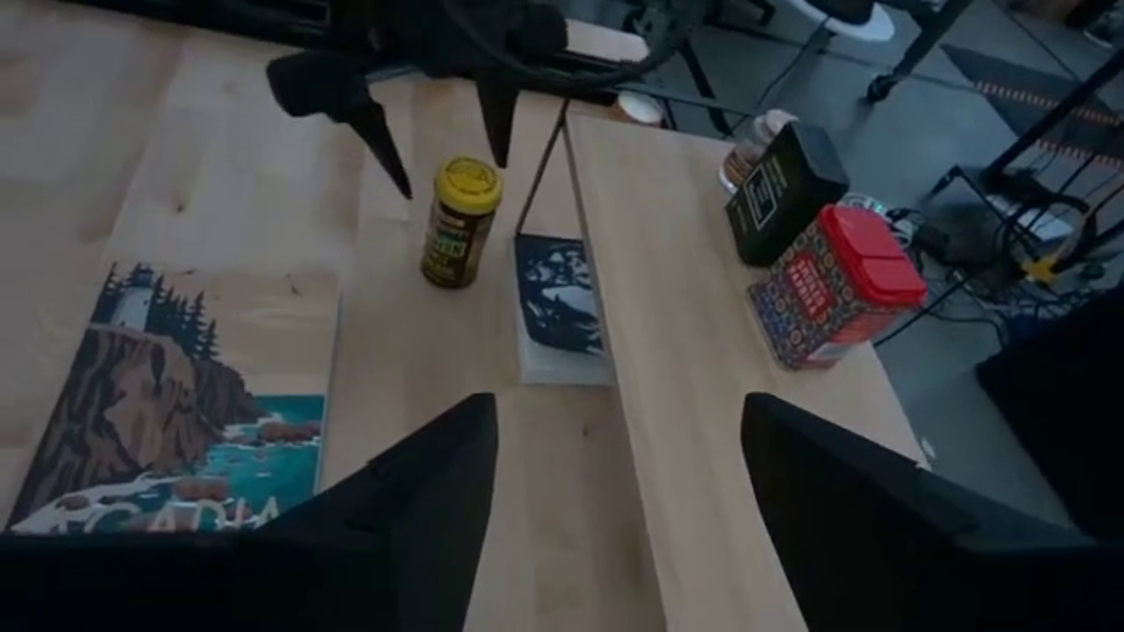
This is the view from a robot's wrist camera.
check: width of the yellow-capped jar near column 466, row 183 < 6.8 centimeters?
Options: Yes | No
Yes

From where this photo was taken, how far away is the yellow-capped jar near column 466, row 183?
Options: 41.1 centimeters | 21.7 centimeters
41.1 centimeters

